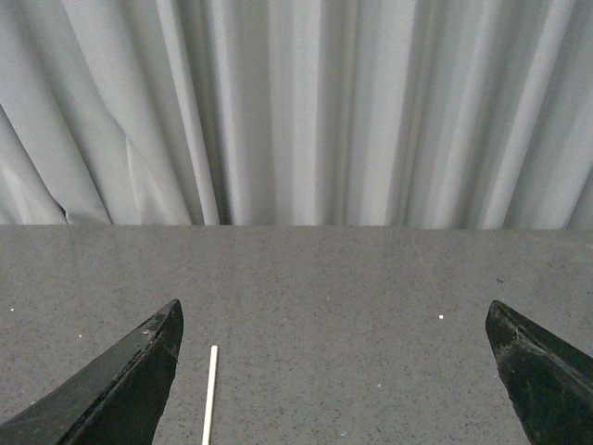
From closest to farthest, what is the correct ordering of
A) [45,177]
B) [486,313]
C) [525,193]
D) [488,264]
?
[486,313]
[488,264]
[45,177]
[525,193]

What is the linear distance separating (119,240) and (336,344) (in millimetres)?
437

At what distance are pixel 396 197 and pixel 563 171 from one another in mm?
290

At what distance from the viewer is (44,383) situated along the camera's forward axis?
0.407 m

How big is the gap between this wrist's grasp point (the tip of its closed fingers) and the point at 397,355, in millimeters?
376

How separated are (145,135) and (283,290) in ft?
1.123

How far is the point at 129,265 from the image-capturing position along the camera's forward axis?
0.594m

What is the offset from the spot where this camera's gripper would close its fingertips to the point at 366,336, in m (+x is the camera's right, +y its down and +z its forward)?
(0.079, 0.114, 0.362)

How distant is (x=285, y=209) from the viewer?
0.745 meters

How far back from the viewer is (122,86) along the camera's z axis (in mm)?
554

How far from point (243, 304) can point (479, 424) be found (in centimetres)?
31.0

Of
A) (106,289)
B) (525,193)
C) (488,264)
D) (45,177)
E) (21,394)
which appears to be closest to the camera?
(21,394)

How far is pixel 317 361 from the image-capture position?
43.0 cm

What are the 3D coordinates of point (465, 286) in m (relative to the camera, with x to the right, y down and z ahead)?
(0.251, 0.088, 0.546)

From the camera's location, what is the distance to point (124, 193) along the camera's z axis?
2.281 ft

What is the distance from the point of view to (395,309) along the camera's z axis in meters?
0.505

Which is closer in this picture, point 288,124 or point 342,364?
point 342,364

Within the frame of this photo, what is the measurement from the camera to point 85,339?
0.460m

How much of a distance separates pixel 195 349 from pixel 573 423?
428mm

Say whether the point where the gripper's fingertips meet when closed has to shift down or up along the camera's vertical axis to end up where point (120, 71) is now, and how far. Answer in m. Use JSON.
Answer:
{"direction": "up", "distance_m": 0.253}

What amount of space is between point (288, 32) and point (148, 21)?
0.210 metres

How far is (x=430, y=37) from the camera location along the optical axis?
1.882 feet

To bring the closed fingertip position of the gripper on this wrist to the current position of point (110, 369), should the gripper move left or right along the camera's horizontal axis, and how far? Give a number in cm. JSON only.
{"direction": "left", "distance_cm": 4.4}

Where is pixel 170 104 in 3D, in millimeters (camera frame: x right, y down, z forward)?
(-211, -206, 615)

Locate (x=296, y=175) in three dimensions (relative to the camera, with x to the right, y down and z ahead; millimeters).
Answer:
(0, -95, 685)

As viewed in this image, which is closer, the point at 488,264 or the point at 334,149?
the point at 488,264

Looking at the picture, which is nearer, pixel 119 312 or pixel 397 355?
pixel 397 355
